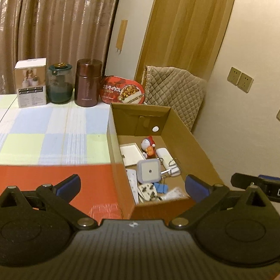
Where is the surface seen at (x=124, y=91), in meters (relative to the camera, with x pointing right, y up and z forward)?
(-0.069, 0.213, 0.686)

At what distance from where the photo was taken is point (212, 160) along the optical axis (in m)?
0.974

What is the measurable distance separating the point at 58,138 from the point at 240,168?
89.3 cm

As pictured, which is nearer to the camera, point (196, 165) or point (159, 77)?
point (196, 165)

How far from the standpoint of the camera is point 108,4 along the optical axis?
1.038 m

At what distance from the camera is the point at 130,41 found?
815mm

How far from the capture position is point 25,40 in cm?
92.3

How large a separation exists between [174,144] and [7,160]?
0.538 meters

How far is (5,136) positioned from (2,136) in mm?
12

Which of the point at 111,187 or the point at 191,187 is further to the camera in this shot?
the point at 111,187

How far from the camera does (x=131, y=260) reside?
4.1 cm

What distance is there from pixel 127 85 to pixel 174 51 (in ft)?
1.090

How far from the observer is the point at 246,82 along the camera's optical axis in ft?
2.257

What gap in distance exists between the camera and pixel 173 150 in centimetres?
53.6

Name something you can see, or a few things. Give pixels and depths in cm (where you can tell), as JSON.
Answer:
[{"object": "green-lidded jar", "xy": [60, 85], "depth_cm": 57.7}, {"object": "brown flask", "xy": [88, 83], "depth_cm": 59.8}, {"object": "red sheet", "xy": [36, 183]}, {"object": "red meal tub", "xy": [122, 89], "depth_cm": 68.3}, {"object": "white carton", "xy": [30, 85], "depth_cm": 50.7}]

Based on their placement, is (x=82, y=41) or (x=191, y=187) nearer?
(x=191, y=187)

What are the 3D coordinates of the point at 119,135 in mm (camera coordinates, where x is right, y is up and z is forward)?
(-73, 16, 565)

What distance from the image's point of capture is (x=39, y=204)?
7.8 cm
